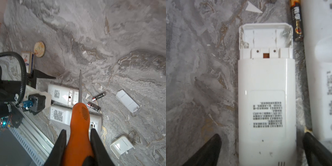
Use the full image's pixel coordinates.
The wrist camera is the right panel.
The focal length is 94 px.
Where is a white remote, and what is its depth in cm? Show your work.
Location: (266, 99)
Opposite edges: (238, 94), (295, 94)
Size in pixels = 295 - 238 = 57 px
Physical size ~ 5.2 cm
Depth = focal length * physical size / size in pixels = 94 * 5.2 / 57 = 8.6 cm
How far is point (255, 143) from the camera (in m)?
0.082
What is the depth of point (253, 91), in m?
0.084
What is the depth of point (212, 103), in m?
0.102
